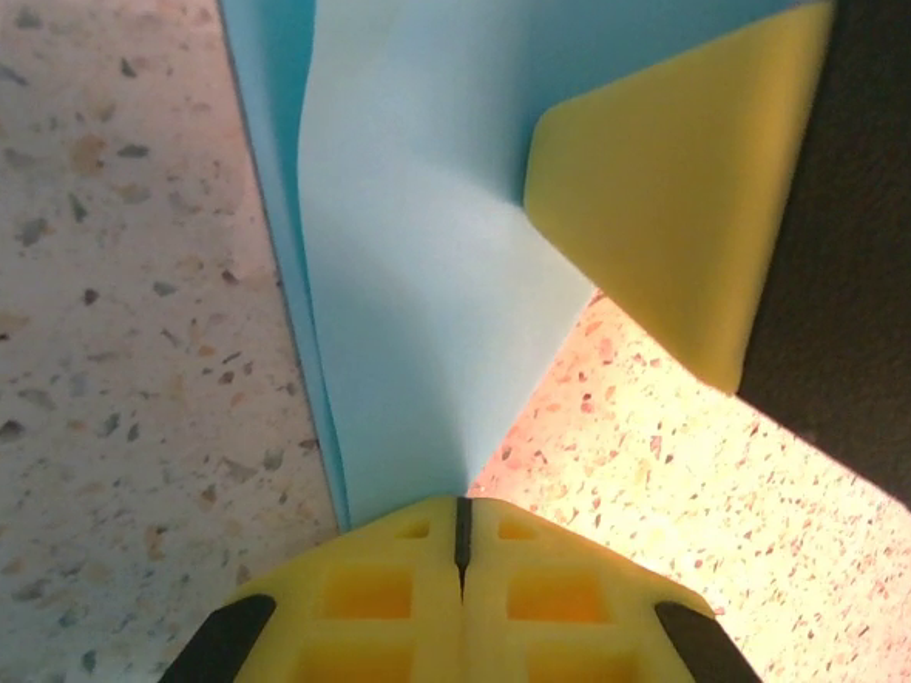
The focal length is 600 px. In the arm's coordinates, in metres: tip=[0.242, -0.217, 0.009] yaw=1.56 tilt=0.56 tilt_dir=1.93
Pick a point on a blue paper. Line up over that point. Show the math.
Blue paper: at (433, 305)
Where the gripper would land: (456, 524)
Offset right in the picture ≈ -0.004 m
Offset up in the picture ≈ 0.036 m
Picture right, in the arm's axes = (cos(yaw), sin(yaw)) = (cos(1.56), sin(1.56)) = (0.011, 1.000)
Picture up, in the arm's axes = (-sin(yaw), cos(yaw)) = (-1.000, 0.011)
Move = offset right × picture right + offset up × picture up = -0.004 × (0.011, 1.000) + 0.036 × (-1.000, 0.011) = (-0.036, -0.004) m
Target = tip + move = (0.242, -0.217) + (-0.036, -0.004) = (0.206, -0.221) m
Distance to move = √((-0.036)² + (-0.004)²) = 0.036 m
Lined up before moving (within 0.02 m)? 0.036 ≥ 0.02, so no
